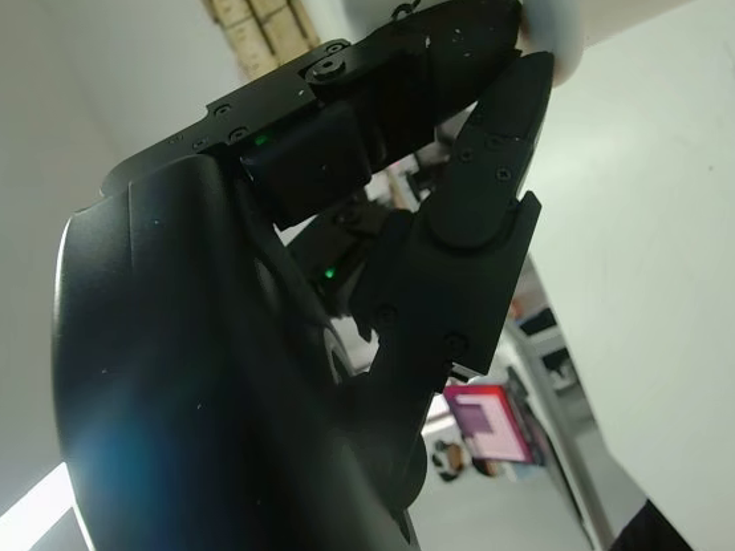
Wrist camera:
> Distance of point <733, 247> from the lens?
24.0 cm
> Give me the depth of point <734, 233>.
23.3 cm
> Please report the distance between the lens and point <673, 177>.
25.9 cm
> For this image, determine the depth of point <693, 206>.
25.5 cm
